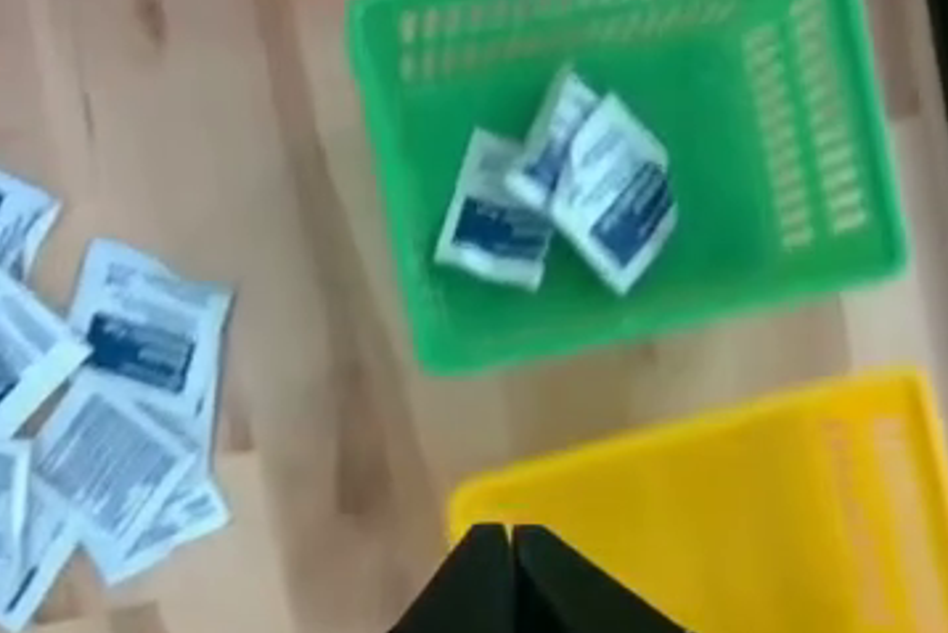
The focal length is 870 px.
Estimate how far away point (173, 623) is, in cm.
30.3
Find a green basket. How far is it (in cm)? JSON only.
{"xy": [718, 35], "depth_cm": 30.6}
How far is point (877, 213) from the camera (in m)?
0.264
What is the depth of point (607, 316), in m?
0.270
